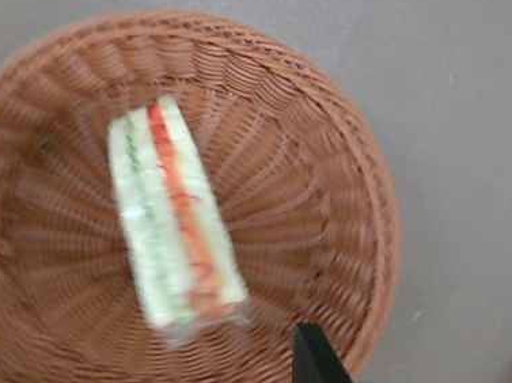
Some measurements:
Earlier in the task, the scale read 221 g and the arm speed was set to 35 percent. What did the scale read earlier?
221 g

Check whether the basket @ (15, 236) lies right of the TCP.
no

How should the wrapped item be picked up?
Grip it gently across its narrow sides, since it looks soft and could be squashed.

How far forward of the tool tip is the basket @ (15, 236), along the tool axis?
193 millimetres

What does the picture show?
A round brown woven basket on a grey surface holds a wrapped item that looks like a sandwich, with a dark gripper tip at the bottom edge.

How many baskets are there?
Just one

